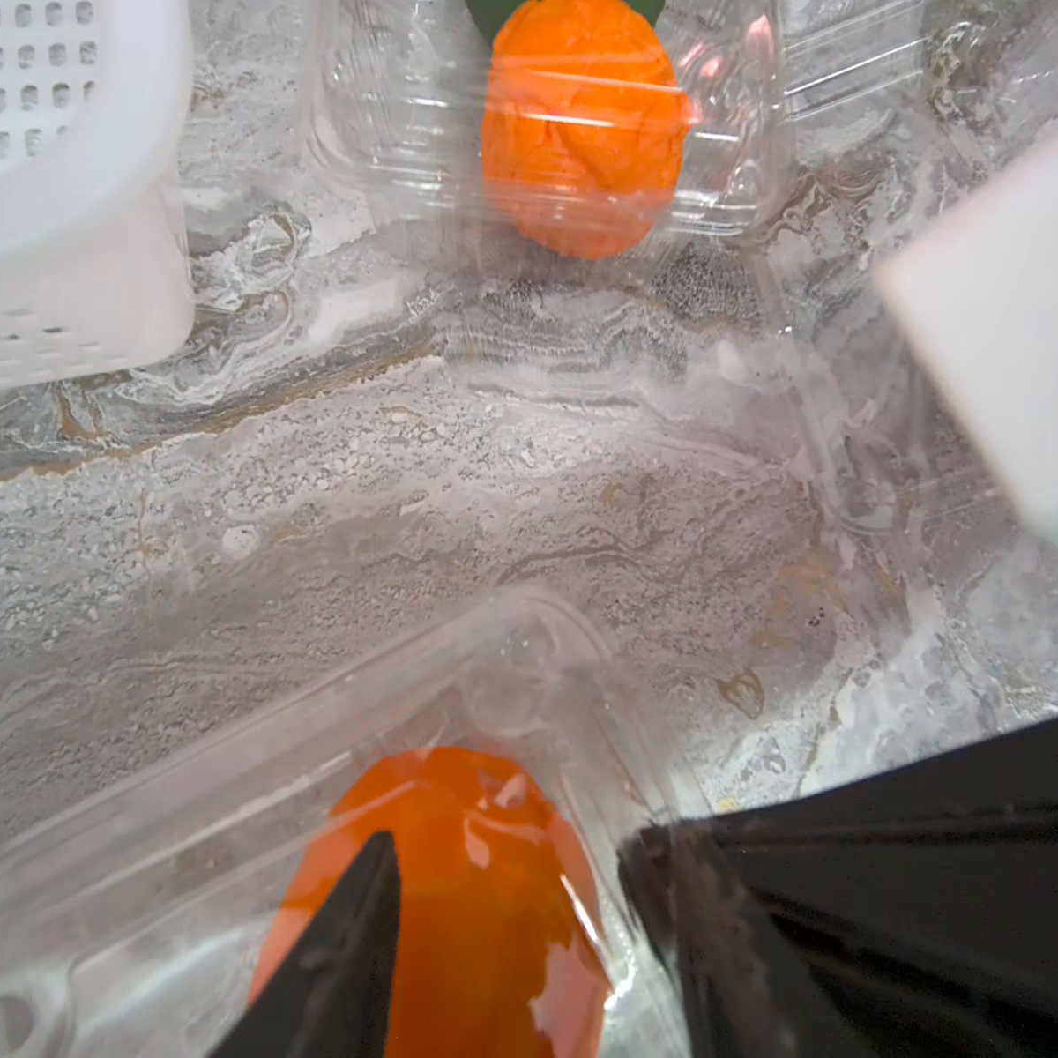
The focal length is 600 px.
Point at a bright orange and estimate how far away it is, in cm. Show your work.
Location: (587, 108)
Opposite edges: (485, 114), (684, 139)
Size in the image = √((684 − 485)² + (139 − 114)²) = 201 px
Real size ≈ 5.9 cm
Distance from the camera = focal length × real size / size in the image = 600 × 5.9 / 201 = 17.6 cm
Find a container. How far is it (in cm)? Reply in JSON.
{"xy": [112, 916], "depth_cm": 16.2}
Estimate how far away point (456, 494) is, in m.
0.20
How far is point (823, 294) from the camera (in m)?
0.23
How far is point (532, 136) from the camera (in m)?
0.17
